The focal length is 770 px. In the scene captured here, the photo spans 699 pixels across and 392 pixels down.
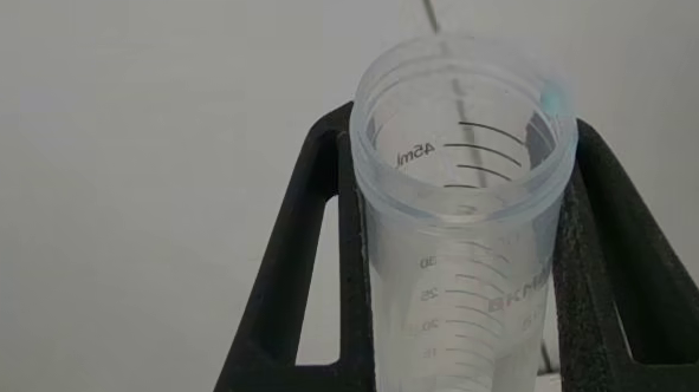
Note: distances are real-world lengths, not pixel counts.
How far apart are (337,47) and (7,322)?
30.1 cm

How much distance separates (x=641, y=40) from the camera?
1.068 ft

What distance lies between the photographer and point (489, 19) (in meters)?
0.33

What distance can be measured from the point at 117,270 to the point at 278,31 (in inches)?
7.63

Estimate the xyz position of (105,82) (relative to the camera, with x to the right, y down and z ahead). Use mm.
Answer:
(-114, -54, 363)

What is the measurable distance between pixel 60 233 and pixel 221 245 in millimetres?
91

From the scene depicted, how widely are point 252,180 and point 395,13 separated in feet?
0.40

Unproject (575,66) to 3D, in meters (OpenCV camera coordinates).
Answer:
(0.103, -0.059, 0.338)

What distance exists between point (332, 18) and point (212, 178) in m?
0.12

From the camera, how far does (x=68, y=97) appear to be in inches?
14.62

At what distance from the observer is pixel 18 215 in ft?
1.41

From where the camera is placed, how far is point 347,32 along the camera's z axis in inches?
13.15

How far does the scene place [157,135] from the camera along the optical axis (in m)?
0.38

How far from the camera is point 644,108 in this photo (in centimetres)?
34.8

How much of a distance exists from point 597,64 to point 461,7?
0.224 ft

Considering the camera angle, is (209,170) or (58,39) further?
(209,170)

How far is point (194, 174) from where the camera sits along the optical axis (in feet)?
1.30

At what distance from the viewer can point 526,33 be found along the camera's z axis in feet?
1.08

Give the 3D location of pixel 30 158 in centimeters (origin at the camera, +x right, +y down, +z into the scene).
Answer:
(-16.3, -2.0, 39.9)
